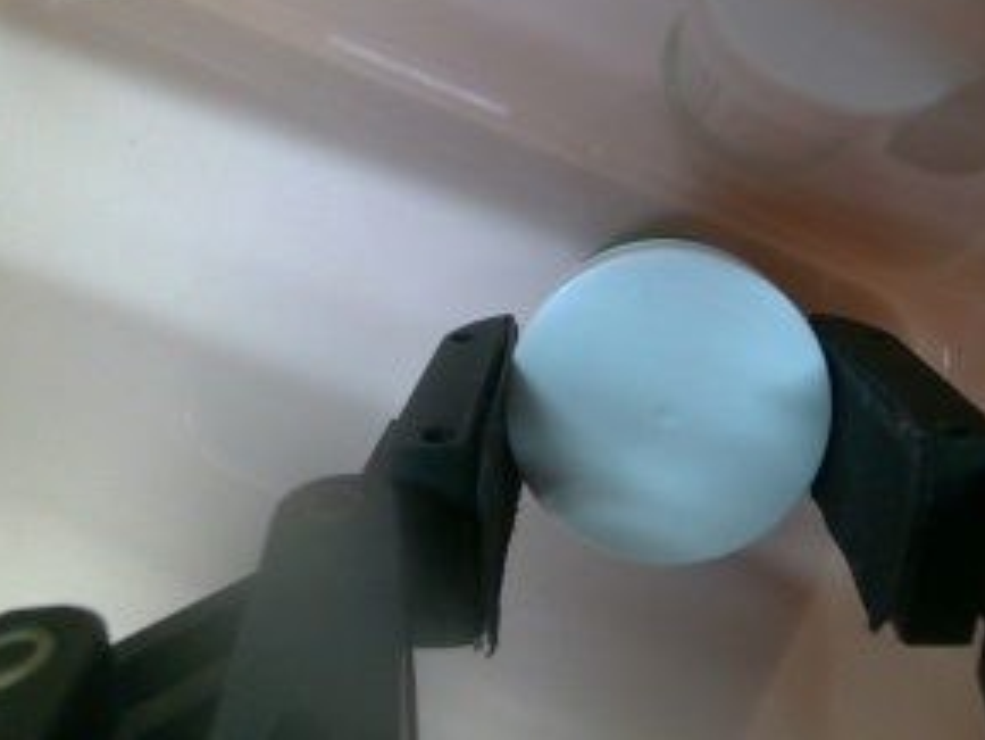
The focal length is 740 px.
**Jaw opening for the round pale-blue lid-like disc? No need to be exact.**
about 0.04 m

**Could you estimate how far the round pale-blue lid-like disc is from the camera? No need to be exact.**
about 0.09 m

